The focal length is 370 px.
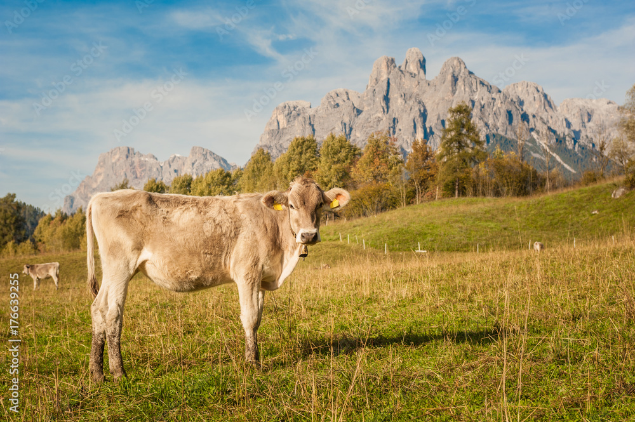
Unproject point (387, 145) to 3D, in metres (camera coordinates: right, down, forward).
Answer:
(12.47, -11.63, 65.00)

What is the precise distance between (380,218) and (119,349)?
36004mm

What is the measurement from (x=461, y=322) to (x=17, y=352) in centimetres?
738

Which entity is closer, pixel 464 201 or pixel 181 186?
pixel 464 201

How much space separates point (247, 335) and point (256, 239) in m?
1.35

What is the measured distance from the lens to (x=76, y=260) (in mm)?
33344

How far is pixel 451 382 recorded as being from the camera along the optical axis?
4.09 m

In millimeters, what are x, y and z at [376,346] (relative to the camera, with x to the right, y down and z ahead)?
(859, 1987, 5348)

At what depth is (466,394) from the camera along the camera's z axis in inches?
151

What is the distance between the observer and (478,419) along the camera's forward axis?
338cm

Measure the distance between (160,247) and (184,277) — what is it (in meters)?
0.54

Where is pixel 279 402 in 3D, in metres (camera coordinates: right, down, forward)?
(-0.38, 1.95, 3.71)

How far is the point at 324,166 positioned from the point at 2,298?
46103 millimetres

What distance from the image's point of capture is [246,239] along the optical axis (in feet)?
17.6

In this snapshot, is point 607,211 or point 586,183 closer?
point 607,211

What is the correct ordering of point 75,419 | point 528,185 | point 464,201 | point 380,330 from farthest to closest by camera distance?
1. point 528,185
2. point 464,201
3. point 380,330
4. point 75,419

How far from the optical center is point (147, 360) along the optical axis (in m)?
5.36

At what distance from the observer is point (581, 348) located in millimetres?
4762

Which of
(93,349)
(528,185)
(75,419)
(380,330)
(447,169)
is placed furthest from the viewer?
(528,185)

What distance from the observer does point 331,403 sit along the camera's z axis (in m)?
3.53

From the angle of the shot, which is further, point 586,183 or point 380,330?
point 586,183

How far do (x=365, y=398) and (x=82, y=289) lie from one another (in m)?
15.2

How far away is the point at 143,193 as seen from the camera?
5395 millimetres
